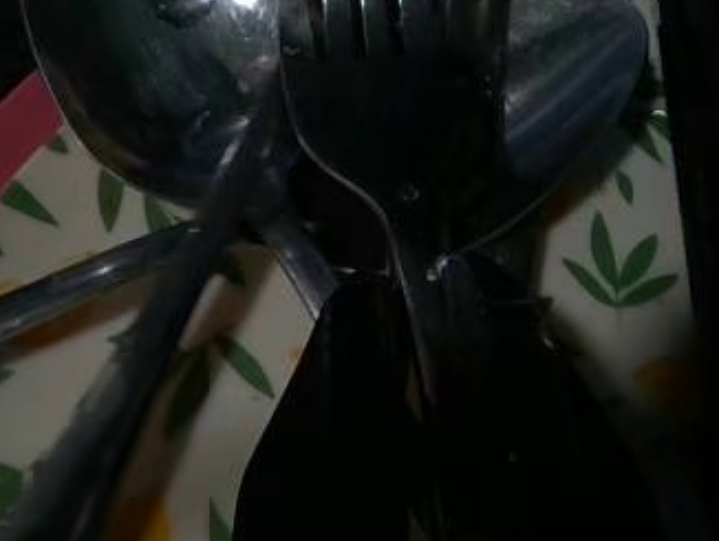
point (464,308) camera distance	99 mm
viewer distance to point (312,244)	122 mm
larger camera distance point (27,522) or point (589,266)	point (589,266)
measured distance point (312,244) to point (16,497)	48 mm
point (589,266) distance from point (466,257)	35 mm
